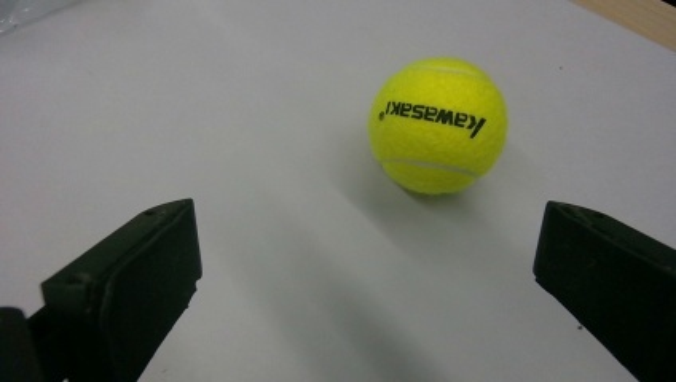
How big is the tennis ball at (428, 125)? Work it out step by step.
Physical size ≈ 6.1 cm
Edges: (369, 125), (506, 125)
Size in the image = 506 - 369 = 137 px
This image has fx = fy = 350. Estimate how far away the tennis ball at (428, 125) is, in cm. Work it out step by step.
Distance from the camera = focal length × physical size / size in the image = 350 × 6.1 / 137 = 15.6 cm
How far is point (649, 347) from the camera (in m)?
0.063
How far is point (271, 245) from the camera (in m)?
0.183
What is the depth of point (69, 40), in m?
0.248
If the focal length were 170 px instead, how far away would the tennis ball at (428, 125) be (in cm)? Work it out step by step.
Distance from the camera = focal length × physical size / size in the image = 170 × 6.1 / 137 = 7.6 cm
